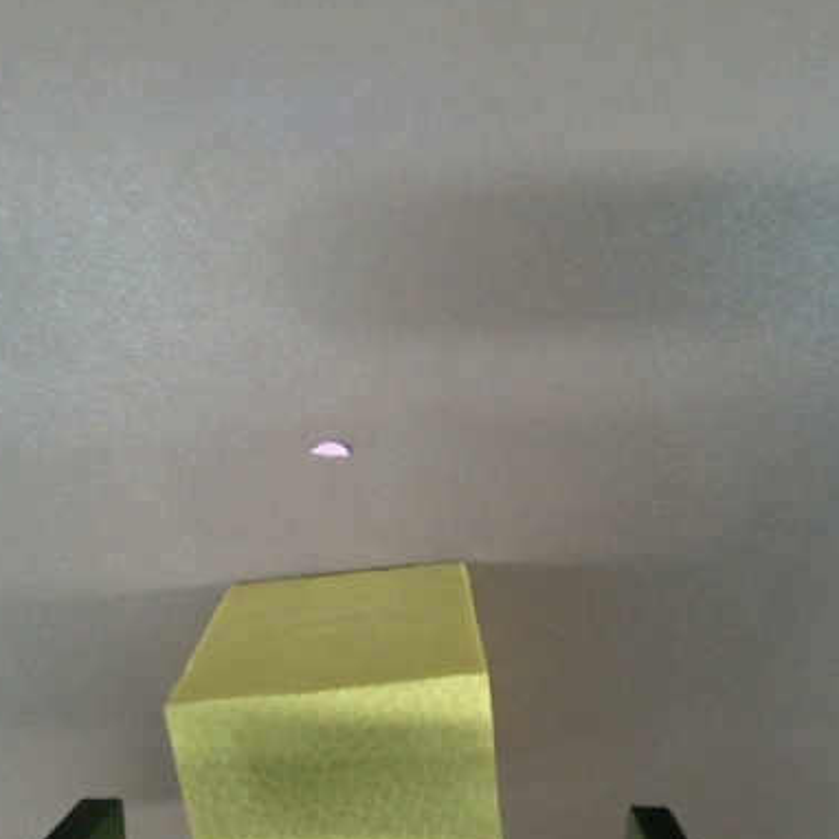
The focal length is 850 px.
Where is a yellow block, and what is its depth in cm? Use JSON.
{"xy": [328, 714], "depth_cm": 15.7}
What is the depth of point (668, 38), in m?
0.184
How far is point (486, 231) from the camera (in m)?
0.195
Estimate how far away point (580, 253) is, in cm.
19.7
